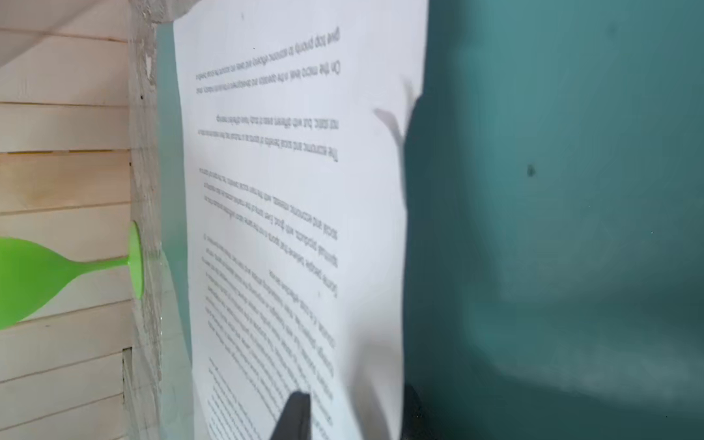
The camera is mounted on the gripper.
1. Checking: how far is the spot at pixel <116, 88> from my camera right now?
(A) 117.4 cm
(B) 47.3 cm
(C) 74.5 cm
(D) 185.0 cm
(B)
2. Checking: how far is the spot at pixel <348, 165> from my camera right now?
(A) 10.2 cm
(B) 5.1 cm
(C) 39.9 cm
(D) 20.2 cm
(A)
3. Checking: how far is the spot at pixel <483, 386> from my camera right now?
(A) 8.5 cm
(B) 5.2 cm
(A)
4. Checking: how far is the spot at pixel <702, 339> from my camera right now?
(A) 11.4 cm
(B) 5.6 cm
(B)
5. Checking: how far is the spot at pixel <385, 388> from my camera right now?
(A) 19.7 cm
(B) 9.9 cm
(B)
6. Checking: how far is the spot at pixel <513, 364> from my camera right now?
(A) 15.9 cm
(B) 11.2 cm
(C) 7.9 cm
(C)
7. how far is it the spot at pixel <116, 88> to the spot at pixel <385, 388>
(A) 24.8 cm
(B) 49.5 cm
(B)
